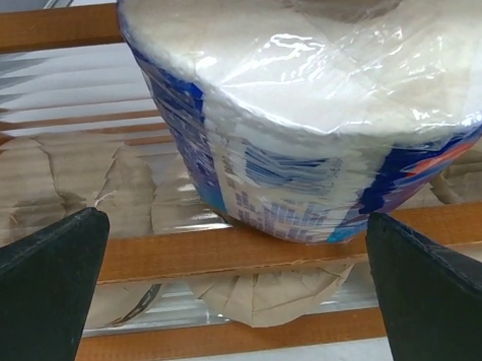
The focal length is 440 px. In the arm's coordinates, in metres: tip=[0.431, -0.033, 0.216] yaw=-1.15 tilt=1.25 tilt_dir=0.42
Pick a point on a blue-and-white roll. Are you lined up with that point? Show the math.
Blue-and-white roll: at (339, 93)
Where the gripper would land if lowered vertically: (236, 243)
Gap right in the picture ≈ 0.022 m
Gap up in the picture ≈ 0.010 m
Picture right, in the arm's axes = (cos(yaw), sin(yaw)) = (cos(-1.15), sin(-1.15)) = (0.408, -0.913)
Picture up, in the arm's axes = (-sin(yaw), cos(yaw)) = (0.913, 0.408)
Move = gap right × picture right + gap up × picture up = 0.022 × (0.408, -0.913) + 0.010 × (0.913, 0.408) = (0.018, -0.016) m
Target = tip + move = (0.431, -0.033) + (0.018, -0.016) = (0.449, -0.049) m
Distance to move = √(0.018² + (-0.016)²) = 0.024 m
Lined up (within 0.02 m)? 0.024 ≥ 0.02, so no
